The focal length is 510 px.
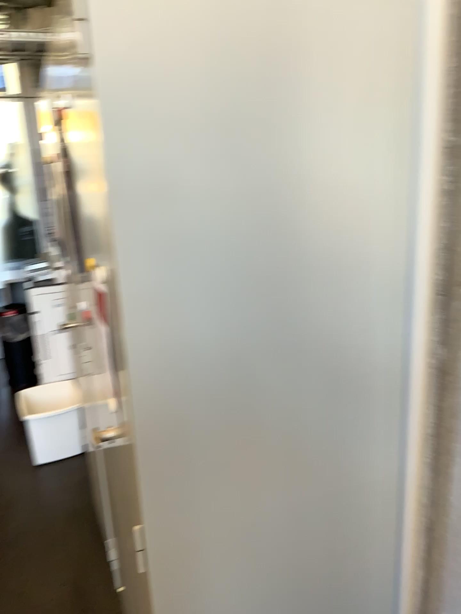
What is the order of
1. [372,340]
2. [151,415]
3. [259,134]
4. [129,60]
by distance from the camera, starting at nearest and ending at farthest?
[129,60], [259,134], [151,415], [372,340]

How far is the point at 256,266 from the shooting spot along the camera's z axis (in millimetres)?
784

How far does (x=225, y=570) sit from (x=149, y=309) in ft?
1.65

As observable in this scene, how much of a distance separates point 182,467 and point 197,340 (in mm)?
216

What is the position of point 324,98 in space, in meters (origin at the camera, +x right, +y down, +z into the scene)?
(0.14, -0.30, 0.76)

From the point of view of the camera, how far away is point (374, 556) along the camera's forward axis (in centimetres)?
104

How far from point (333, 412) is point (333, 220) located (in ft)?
1.11

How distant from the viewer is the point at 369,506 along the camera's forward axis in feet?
3.28

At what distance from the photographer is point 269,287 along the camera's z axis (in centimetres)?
80

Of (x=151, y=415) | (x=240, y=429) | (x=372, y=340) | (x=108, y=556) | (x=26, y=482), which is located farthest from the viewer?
(x=26, y=482)

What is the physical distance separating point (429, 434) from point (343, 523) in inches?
9.7

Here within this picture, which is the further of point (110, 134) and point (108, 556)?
point (108, 556)

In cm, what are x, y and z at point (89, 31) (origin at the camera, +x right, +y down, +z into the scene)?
(-18, -34, 64)

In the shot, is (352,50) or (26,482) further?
(26,482)

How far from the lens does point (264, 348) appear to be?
82cm

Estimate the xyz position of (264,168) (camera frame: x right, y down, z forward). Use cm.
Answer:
(5, -19, 75)

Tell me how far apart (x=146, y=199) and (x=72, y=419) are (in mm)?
2466

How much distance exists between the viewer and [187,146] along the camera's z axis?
0.71 metres

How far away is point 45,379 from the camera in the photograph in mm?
3182

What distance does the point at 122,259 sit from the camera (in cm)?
71

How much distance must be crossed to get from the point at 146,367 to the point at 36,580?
1.75 meters

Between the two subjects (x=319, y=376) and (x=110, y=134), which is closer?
(x=110, y=134)

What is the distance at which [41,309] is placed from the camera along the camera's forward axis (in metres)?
3.07
